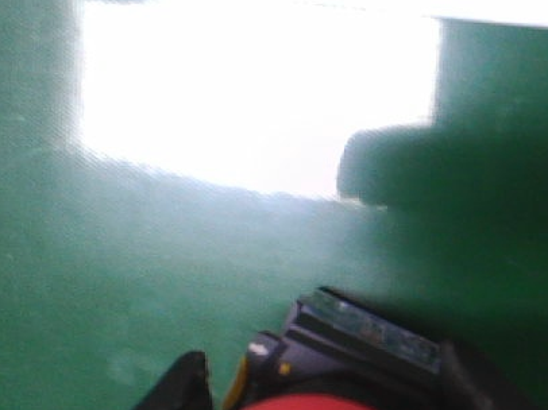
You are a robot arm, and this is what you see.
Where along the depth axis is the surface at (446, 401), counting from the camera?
about 4.0 in
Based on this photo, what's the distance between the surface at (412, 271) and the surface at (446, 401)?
about 2.2 in
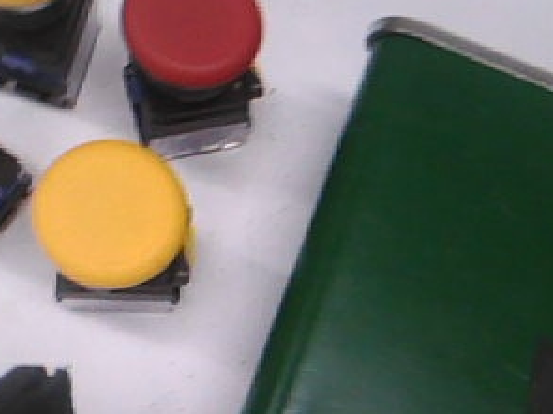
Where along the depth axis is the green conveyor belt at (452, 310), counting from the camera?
about 9.4 in
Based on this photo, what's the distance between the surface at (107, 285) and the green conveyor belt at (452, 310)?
about 3.5 in
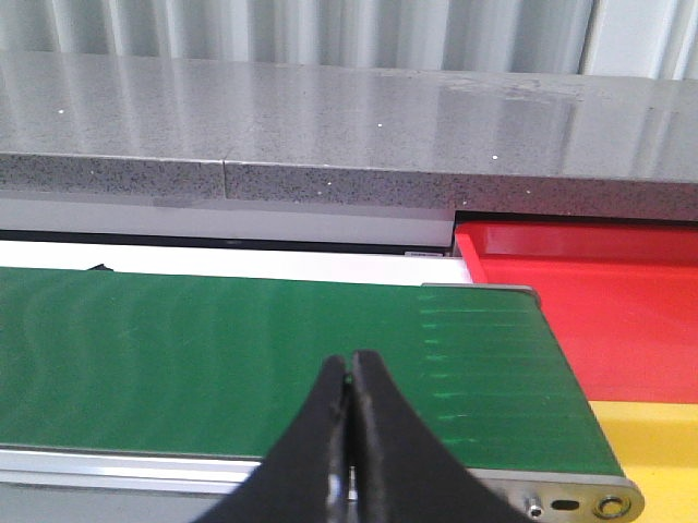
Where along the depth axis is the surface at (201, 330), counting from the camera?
about 12.2 in
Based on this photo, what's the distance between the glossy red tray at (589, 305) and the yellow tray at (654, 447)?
about 6.8 in
